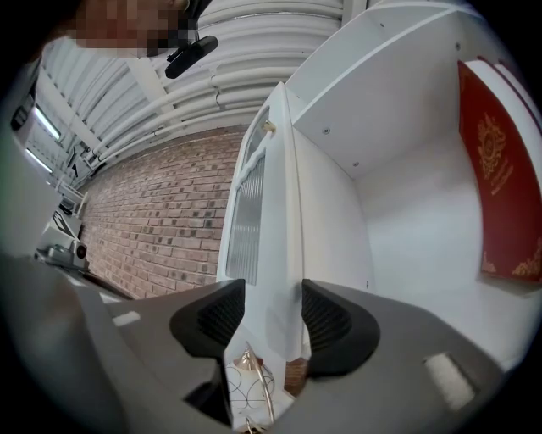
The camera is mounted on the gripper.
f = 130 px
Input: Give an estimate of the distance between the white cabinet door at [272, 211] and the spot at pixel [326, 182]. [centimeters] No need to be exact.
Output: 12
Input: For this image, determine the depth of the white cabinet door at [272, 211]. [centimeters] No need to be exact.
Output: 14
Input: Depth estimate for the spot at pixel [175, 208], please. [centimeters] No need to be exact.
Output: 72
Input: Depth check: is the spot at pixel [323, 264] in front of the spot at pixel [326, 182] from the camera's point of view? (Y/N)
Output: Y
